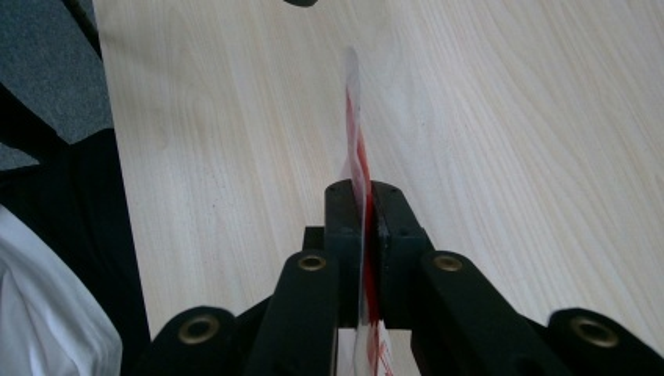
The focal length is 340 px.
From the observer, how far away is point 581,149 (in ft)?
0.947

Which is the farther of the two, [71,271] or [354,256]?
[71,271]

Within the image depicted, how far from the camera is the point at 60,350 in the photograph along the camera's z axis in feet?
0.856

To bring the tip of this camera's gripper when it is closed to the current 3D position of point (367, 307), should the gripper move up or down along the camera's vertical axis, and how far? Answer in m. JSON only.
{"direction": "down", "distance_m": 0.023}

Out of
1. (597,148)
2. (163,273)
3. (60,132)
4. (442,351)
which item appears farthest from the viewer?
(60,132)

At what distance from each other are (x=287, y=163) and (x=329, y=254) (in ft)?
0.699

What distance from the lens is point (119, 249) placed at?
1.073 feet

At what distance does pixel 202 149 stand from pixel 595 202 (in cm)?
32.8

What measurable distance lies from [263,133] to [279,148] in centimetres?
1.8

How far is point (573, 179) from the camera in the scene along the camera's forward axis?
0.283m

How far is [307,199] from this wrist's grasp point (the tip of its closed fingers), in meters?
0.165

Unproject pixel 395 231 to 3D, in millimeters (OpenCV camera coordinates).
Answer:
(14, 10, 77)

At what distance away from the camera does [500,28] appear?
310 millimetres

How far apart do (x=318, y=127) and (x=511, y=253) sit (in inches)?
7.31

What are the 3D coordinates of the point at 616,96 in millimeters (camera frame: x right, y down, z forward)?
(252, -81, 299)

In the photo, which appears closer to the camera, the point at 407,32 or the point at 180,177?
the point at 180,177

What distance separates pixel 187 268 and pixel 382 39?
25.5cm

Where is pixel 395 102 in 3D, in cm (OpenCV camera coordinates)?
(5.5, -7.3, 29.4)

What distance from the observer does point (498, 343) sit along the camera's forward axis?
0.162 ft

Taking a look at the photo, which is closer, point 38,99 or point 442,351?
point 442,351

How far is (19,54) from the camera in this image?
95.1 cm

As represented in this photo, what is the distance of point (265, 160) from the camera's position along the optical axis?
0.920ft

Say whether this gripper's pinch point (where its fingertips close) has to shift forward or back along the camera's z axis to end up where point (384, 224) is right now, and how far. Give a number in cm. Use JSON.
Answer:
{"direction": "back", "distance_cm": 3.2}

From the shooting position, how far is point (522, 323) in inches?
2.12

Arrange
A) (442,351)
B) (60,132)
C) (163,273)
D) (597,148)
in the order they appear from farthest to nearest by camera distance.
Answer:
1. (60,132)
2. (597,148)
3. (163,273)
4. (442,351)

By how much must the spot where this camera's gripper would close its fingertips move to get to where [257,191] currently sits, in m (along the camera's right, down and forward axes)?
(-0.068, -0.003, 0.163)

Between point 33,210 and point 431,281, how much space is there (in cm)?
39.3
